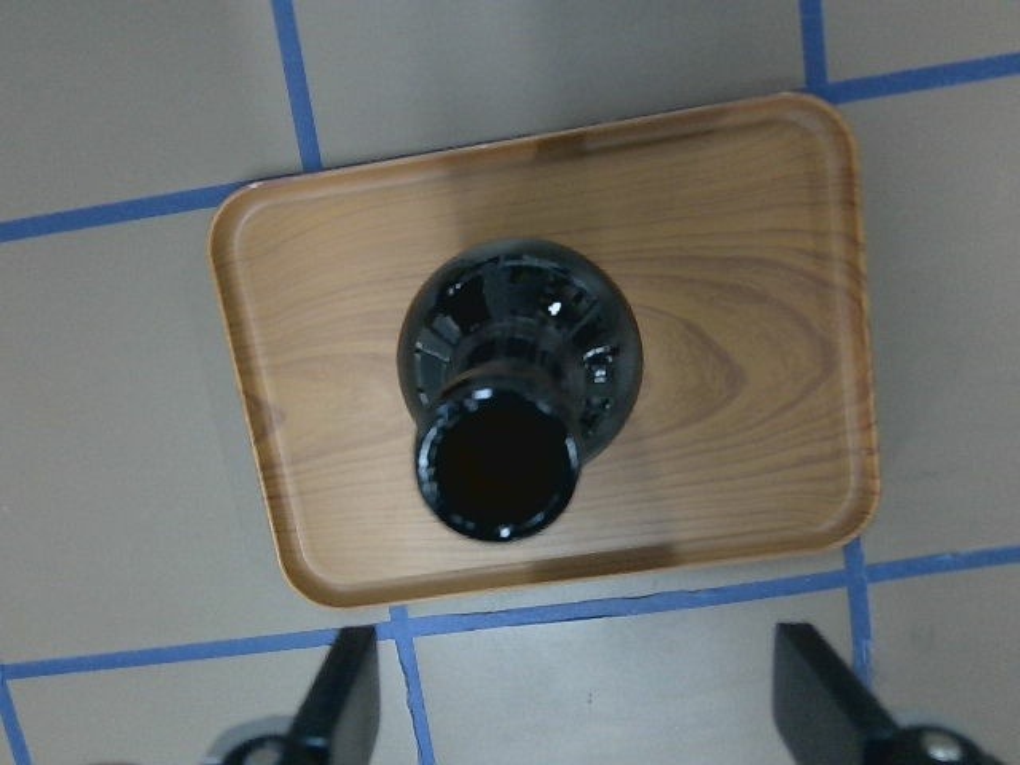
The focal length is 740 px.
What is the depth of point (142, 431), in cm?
39.0
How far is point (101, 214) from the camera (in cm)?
37.0
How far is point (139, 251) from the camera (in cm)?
37.2
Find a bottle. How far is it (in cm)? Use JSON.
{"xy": [518, 354], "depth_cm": 16.3}
